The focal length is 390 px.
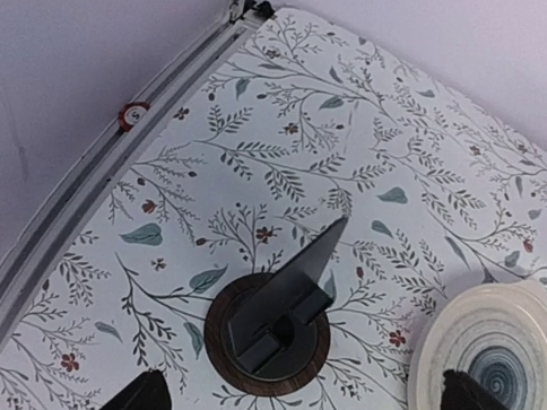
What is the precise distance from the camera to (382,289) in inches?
12.11

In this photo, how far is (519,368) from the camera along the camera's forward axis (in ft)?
0.924

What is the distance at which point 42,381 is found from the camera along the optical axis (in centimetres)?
22.7

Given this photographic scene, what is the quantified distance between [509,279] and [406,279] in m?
0.124

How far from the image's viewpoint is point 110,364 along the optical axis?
0.244 m

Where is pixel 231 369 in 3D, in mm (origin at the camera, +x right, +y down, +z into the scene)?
(-31, 115, 253)

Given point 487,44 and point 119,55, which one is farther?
point 487,44

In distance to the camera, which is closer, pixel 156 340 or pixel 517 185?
pixel 156 340

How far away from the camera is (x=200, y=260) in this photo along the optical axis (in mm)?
293

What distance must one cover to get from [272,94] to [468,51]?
0.252 meters

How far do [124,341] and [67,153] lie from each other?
7.46 inches

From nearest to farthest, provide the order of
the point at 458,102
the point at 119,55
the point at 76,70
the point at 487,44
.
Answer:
the point at 76,70, the point at 119,55, the point at 487,44, the point at 458,102

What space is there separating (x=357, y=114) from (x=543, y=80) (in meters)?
0.250

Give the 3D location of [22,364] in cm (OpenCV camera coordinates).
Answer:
(-18.8, 11.7, 22.8)

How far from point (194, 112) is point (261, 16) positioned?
0.653ft

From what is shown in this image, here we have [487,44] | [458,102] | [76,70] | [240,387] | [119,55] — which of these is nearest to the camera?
[240,387]

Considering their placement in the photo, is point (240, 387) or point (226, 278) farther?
point (226, 278)

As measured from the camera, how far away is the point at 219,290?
285mm

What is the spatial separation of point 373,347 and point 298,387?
0.069m

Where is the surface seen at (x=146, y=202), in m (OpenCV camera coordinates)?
(-0.104, -0.002, 0.306)

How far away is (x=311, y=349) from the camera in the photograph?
0.876 feet

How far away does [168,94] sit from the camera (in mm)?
386

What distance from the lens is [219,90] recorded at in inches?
14.67
